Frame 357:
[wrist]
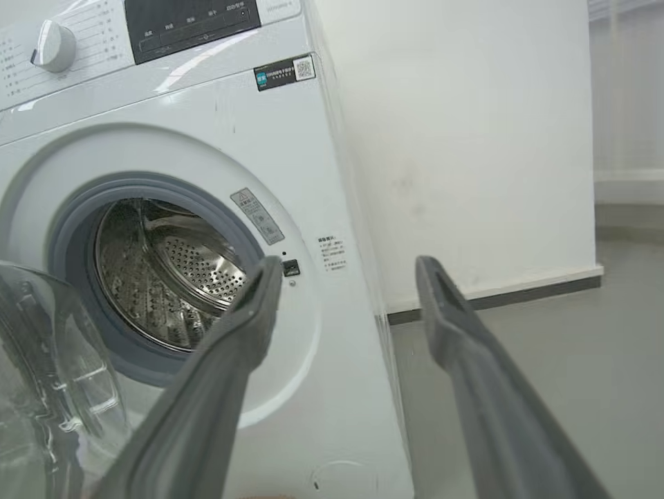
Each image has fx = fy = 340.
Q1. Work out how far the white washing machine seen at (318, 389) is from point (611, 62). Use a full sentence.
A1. The distance of the white washing machine seen at (318, 389) from point (611, 62) is about 148.5 centimetres.

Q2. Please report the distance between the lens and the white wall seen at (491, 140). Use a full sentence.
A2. From the viewpoint of this photo, the white wall seen at (491, 140) is 91.3 centimetres away.

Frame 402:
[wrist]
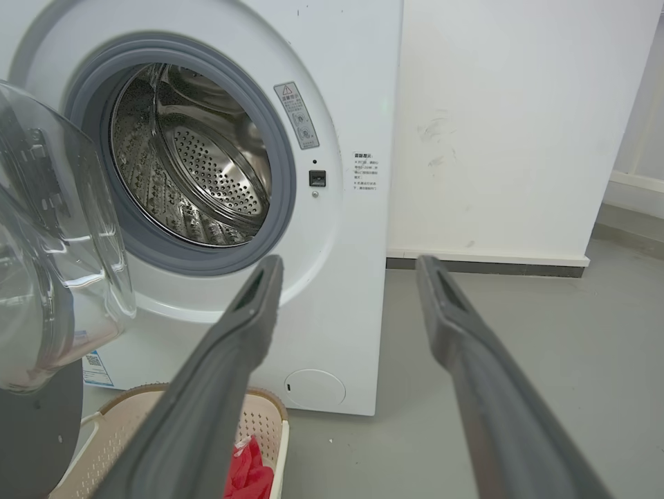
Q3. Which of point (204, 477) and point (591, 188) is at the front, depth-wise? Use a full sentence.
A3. In the comparison between point (204, 477) and point (591, 188), the closer to the camera is point (204, 477).

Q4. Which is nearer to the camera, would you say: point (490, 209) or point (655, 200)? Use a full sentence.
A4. Between point (490, 209) and point (655, 200), the one more in the foreground is point (490, 209).

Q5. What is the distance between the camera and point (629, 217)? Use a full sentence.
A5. Seen from the camera, point (629, 217) lies at a depth of 134.8 centimetres.

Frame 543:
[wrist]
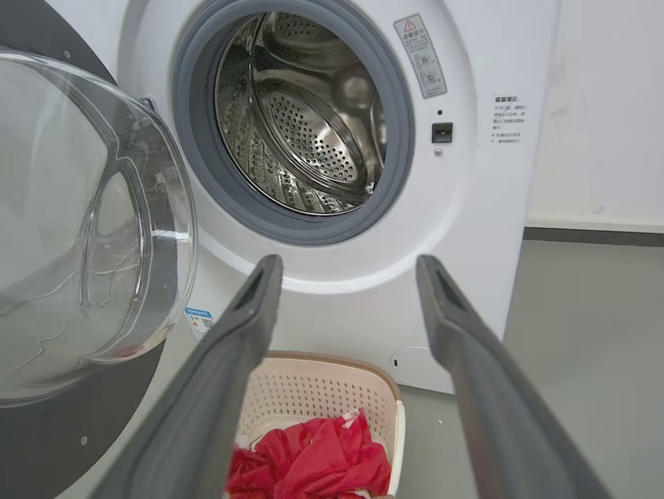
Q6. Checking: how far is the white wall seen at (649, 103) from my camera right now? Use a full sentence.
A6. The picture puts the white wall seen at (649, 103) at a depth of 72.7 centimetres.

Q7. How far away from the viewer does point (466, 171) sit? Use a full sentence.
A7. The camera is separated from point (466, 171) by 38.7 centimetres.

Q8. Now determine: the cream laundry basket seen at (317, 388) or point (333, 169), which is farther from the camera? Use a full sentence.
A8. Seen from the camera, of the cream laundry basket seen at (317, 388) and point (333, 169) the further one is point (333, 169).

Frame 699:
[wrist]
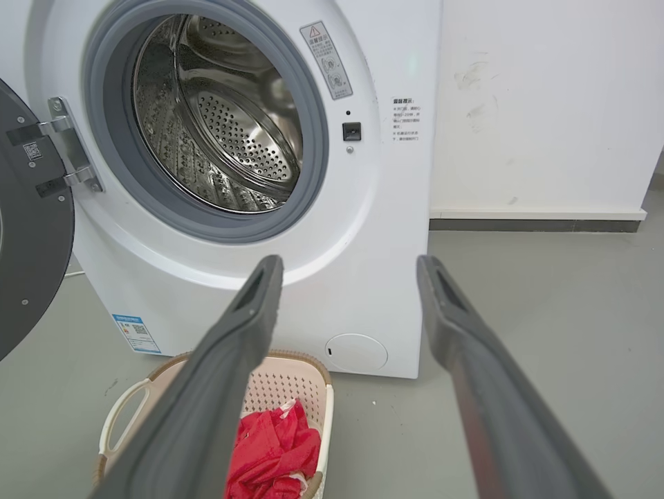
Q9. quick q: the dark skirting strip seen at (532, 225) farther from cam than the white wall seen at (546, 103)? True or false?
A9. True

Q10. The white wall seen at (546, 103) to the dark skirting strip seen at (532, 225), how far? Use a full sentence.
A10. A string stretched from the white wall seen at (546, 103) to the dark skirting strip seen at (532, 225) would measure 35.8 centimetres.

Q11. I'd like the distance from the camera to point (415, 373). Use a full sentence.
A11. Seen from the camera, point (415, 373) lies at a depth of 62.8 centimetres.

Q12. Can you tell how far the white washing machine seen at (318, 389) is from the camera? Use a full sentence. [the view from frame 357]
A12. The estimated depth of the white washing machine seen at (318, 389) from the camera is 51.7 centimetres.

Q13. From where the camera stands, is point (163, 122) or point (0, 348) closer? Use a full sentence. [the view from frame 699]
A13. In the comparison between point (163, 122) and point (0, 348), the closer to the camera is point (0, 348).

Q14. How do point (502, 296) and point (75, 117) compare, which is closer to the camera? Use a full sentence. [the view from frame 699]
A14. Checking point (502, 296) against point (75, 117), the one with less depth is point (75, 117).

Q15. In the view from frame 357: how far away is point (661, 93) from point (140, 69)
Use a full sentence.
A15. Between point (140, 69) and point (661, 93), the distance is 165.4 centimetres.

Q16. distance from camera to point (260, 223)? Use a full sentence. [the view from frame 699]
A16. The camera depth at point (260, 223) is 52.0 centimetres.

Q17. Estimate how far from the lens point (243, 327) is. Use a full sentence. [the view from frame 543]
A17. Point (243, 327) is at a depth of 8.6 centimetres.

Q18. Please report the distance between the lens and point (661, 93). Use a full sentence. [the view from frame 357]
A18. Point (661, 93) lies at roughly 115.9 centimetres from the camera.

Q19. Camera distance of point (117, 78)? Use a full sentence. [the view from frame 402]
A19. Point (117, 78) has a depth from the camera of 46.2 centimetres.

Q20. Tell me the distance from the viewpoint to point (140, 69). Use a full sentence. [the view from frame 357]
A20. Measured from the camera, point (140, 69) is 39.3 centimetres away.

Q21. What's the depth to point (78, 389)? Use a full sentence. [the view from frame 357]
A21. Point (78, 389) sits 40.3 centimetres from the camera.

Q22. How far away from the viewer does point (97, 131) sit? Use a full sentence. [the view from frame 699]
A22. The distance between the camera and point (97, 131) comes out to 48.7 centimetres.

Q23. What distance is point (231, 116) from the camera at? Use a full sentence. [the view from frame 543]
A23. The depth of point (231, 116) is 74.6 centimetres.

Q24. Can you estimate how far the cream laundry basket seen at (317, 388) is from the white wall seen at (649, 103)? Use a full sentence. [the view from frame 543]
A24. The real-world distance between the white wall seen at (649, 103) and the cream laundry basket seen at (317, 388) is approximately 94.9 centimetres.

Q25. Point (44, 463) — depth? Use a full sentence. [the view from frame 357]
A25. Point (44, 463) is at a depth of 36.0 centimetres.

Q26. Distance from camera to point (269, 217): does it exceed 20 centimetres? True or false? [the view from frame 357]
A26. True

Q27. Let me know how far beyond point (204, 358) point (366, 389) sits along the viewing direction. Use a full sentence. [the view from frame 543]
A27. From the camera, point (366, 389) is more distant than point (204, 358) by 47.4 centimetres.

